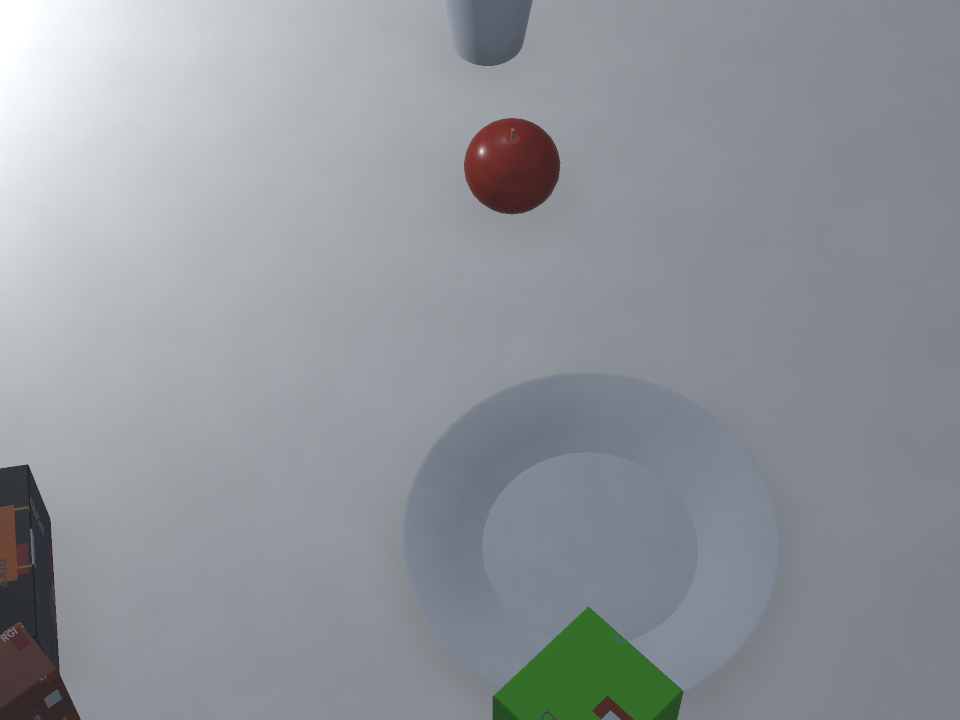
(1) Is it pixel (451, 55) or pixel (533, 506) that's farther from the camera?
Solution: Pixel (451, 55).
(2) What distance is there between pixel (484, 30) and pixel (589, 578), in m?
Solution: 0.45 m.
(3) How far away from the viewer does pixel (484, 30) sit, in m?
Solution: 1.51 m.
